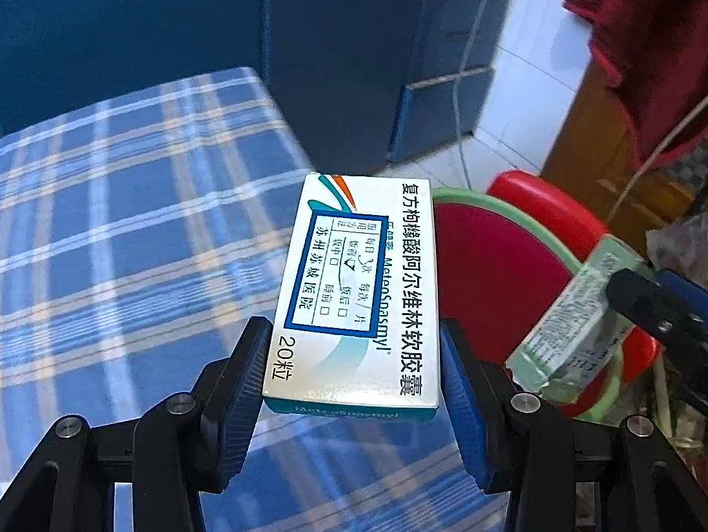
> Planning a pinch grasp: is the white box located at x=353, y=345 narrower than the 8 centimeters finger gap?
Yes.
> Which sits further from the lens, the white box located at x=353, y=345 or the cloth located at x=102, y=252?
The cloth.
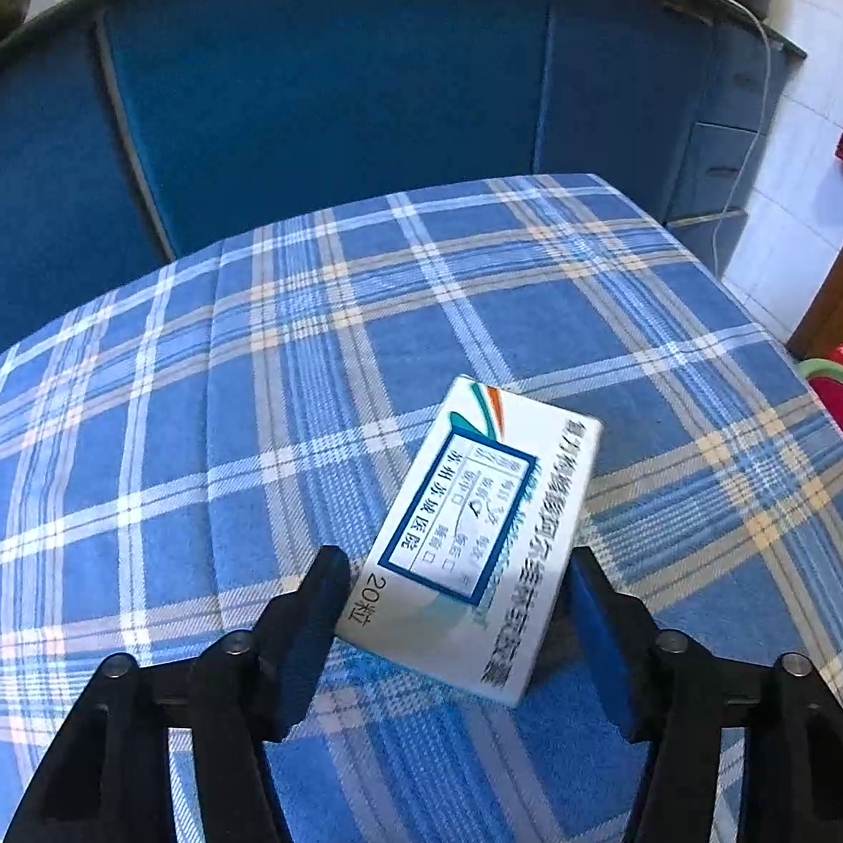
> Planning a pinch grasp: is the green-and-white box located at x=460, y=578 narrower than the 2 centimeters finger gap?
No.
